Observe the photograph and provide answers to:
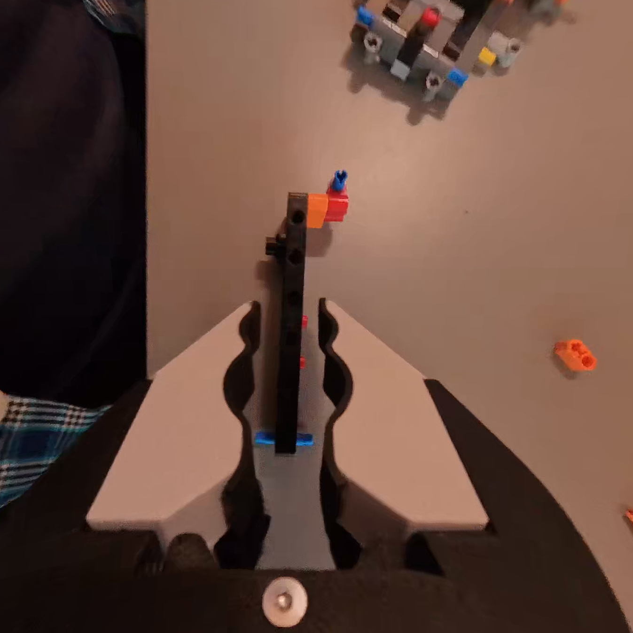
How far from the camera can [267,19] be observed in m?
0.188

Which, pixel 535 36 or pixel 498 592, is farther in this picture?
pixel 535 36

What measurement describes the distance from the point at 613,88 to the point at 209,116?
0.639ft

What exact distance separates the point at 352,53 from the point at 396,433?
0.186 m

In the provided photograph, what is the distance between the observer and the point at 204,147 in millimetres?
176

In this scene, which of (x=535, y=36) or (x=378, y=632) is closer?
(x=378, y=632)

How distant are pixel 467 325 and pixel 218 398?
0.131 metres

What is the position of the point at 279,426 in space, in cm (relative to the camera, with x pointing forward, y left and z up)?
(14.0, 1.5, -4.2)

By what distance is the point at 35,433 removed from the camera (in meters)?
0.131

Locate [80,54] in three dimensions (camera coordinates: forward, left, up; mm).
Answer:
(159, 99, 109)

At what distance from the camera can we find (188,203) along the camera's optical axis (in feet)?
0.563

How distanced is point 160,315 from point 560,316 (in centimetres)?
18.2

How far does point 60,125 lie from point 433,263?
16.2cm

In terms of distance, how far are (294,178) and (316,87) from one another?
0.150 ft

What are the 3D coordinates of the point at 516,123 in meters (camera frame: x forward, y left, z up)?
(0.195, -0.094, 0.091)

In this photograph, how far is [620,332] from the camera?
185 millimetres

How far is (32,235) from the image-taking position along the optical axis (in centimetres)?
12.3

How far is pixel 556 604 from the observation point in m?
0.053

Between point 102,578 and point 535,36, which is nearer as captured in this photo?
point 102,578

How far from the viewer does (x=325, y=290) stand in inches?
6.80

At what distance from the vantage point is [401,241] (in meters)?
0.180
